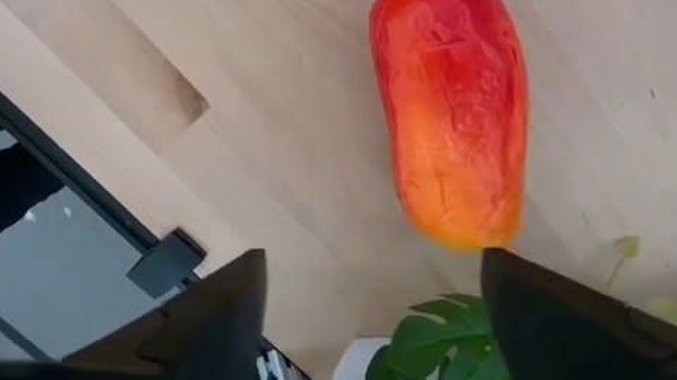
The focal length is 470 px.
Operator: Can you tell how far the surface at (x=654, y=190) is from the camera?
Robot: 214 mm
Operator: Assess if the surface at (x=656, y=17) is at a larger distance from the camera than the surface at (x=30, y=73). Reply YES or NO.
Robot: NO
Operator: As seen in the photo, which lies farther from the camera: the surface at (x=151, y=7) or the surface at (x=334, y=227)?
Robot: The surface at (x=334, y=227)
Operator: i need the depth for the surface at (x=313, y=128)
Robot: 227 mm
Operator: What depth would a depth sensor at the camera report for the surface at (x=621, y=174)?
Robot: 212 mm
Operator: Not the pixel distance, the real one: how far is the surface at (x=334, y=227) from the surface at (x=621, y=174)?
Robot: 140 mm
